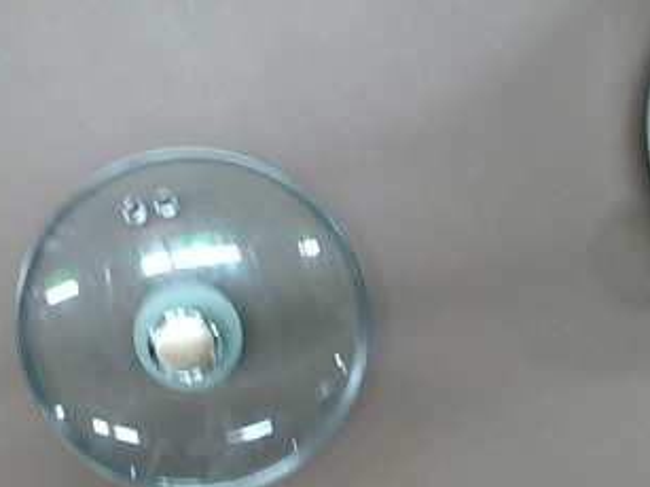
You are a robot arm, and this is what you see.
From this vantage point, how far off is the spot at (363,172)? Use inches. 21.8 inches
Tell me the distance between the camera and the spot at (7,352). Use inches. 21.3 inches
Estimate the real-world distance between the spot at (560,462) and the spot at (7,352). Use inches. 15.4 inches
